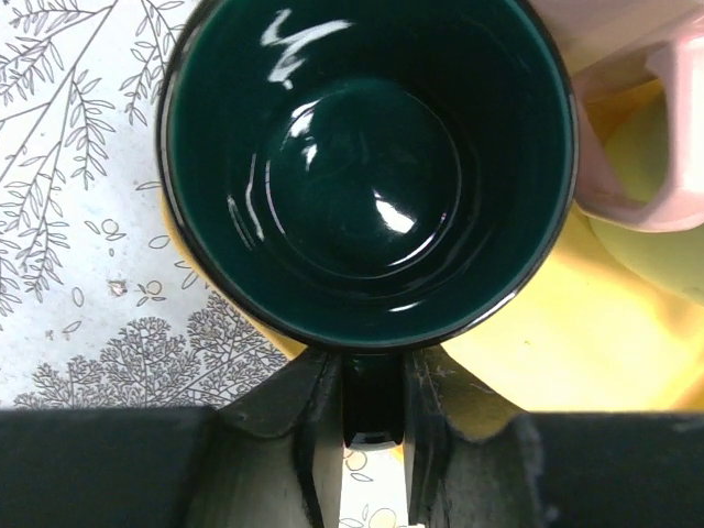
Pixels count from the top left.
The dark green cup at <364, 165> is at a depth of 0.138 m.
The yellow tray at <601, 341> is at a depth of 0.185 m.
Point <287, 270> is at a depth of 0.133 m.
Point <103, 97> is at a depth of 0.185 m.
Point <550, 119> is at a depth of 0.102 m.
Point <119, 58> is at a depth of 0.184 m.
Between point <656, 424> and the dark green cup at <364, 165>, the distance is 0.114 m.
Measured in 3D, the distance from the yellow tray at <601, 341> to point <572, 371> is 0.017 m.
